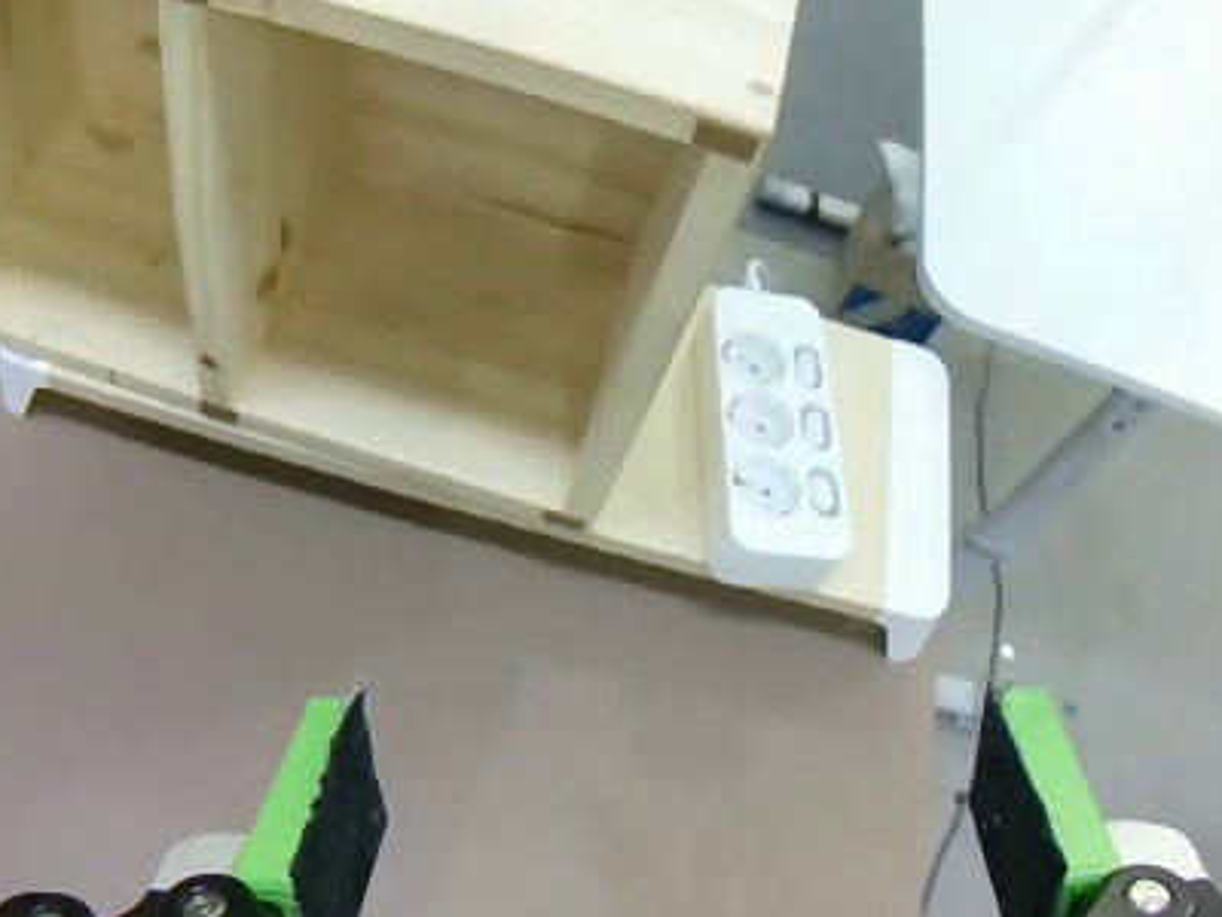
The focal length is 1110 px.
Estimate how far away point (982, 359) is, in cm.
214.7
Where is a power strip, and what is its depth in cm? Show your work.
Location: (777, 423)
Edges: (704, 437), (838, 437)
Size in the image = 838 - 704 = 134 px
Actual size ≈ 7.5 cm
Depth = focal length × actual size / size in the image = 1110 × 7.5 / 134 = 62.1 cm
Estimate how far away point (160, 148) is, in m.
0.616
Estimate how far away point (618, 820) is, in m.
0.547
